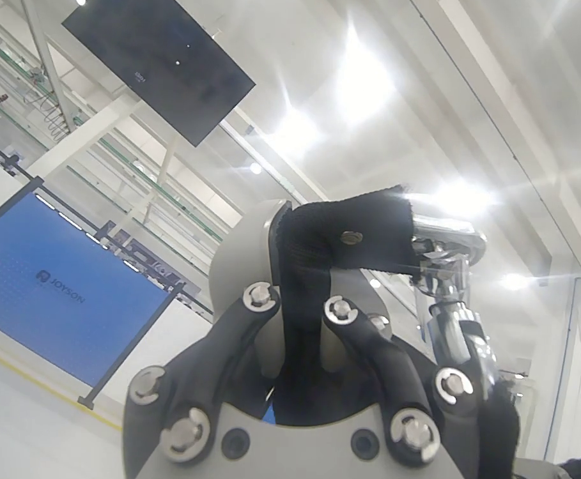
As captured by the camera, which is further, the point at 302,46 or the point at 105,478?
the point at 302,46

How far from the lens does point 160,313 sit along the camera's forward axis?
2.81 m

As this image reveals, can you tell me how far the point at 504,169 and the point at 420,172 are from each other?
1644 mm

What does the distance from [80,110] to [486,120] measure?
911.5cm

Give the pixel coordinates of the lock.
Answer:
[449, 262]

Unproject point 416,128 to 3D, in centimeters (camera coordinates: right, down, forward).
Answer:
(251.9, -223.3, 592.3)

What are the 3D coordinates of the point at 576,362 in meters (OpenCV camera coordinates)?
(5.783, 2.507, 5.652)

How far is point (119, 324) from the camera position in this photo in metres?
2.65

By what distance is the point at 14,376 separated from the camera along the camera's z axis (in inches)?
83.58

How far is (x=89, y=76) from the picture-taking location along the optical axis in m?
7.27

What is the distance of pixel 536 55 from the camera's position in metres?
4.62

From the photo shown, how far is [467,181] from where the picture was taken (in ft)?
20.70

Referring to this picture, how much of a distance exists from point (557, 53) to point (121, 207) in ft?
33.09

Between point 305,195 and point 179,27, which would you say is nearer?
point 179,27

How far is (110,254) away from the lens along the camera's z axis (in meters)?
2.66

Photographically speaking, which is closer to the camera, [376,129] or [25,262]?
[25,262]

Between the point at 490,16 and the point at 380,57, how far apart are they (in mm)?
1826

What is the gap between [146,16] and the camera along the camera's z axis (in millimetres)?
2793
